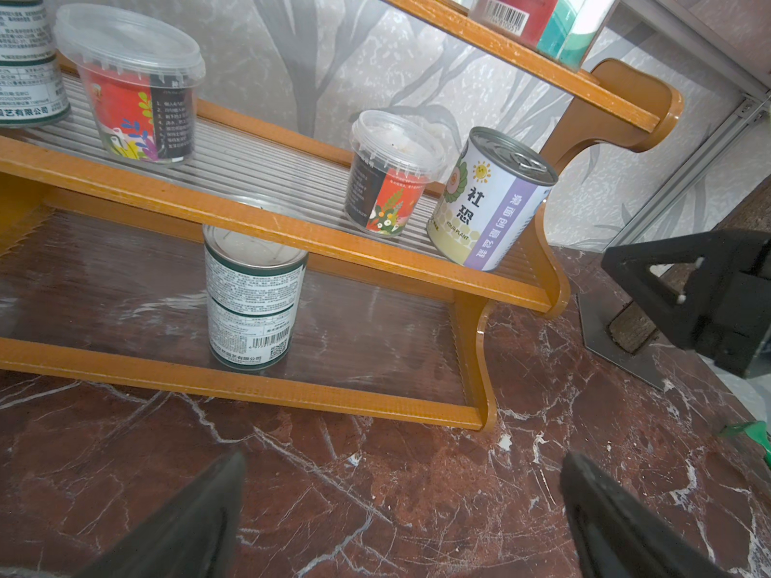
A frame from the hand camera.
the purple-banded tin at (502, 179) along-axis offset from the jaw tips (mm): 169
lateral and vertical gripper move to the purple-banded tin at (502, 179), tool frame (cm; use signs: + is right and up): 7, 5
